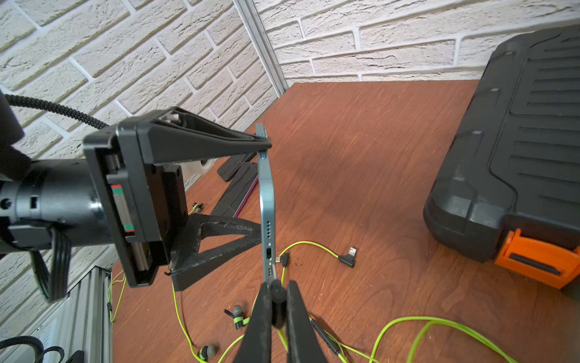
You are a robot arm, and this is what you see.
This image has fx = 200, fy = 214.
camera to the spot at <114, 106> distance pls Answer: ~46.3 cm
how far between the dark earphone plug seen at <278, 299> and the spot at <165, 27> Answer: ~61.7 cm
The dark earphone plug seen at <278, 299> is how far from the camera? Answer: ~7.9 cm
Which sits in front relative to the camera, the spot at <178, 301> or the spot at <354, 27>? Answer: the spot at <178, 301>
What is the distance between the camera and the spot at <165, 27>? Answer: ~48.5 cm
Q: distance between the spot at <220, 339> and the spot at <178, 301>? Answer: ~11.1 cm
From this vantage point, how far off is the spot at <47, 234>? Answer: ~11.7 cm
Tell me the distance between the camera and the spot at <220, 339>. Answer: ~26.1 cm
